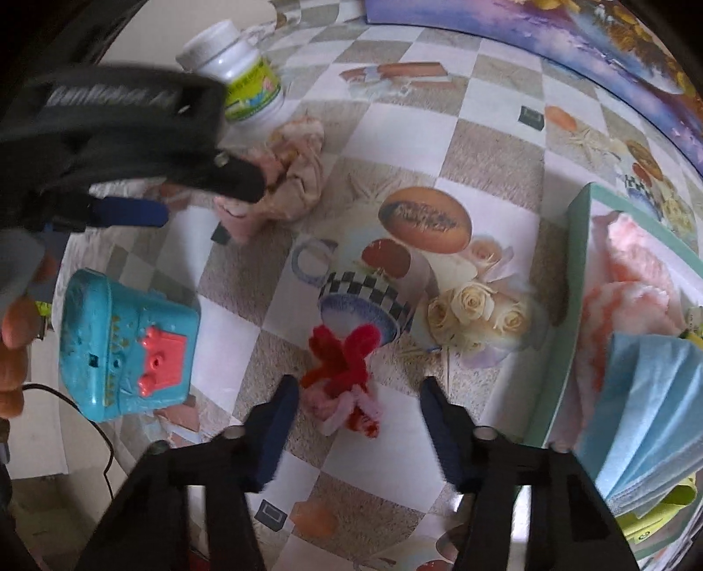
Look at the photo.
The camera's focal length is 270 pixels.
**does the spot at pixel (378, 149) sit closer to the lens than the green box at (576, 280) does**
no

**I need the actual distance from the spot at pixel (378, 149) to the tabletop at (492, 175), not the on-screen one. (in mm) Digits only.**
75

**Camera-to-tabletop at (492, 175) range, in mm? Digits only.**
136

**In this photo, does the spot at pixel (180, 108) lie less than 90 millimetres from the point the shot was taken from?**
yes

